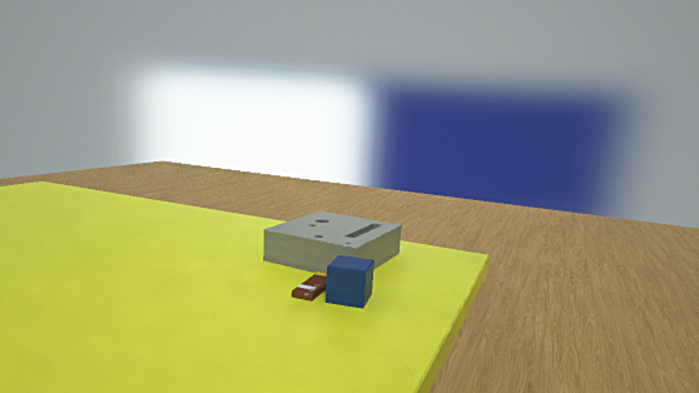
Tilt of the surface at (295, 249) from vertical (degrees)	0
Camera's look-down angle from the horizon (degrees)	11
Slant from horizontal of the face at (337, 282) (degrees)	90
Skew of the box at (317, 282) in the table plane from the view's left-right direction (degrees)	70
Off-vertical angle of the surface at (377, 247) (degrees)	0
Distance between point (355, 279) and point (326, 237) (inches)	5
